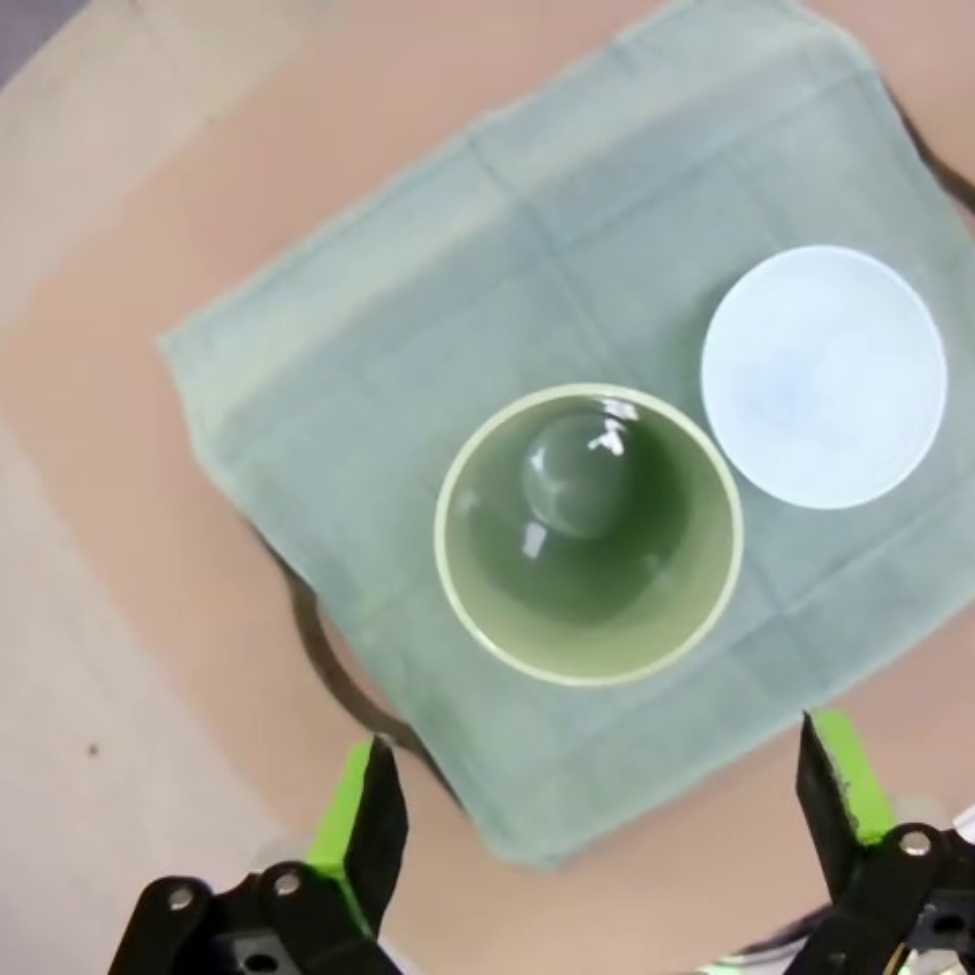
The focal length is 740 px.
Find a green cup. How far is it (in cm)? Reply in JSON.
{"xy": [588, 508], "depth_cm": 33.7}
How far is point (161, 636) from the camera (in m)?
0.39
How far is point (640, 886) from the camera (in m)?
0.40
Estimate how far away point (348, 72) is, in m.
0.34
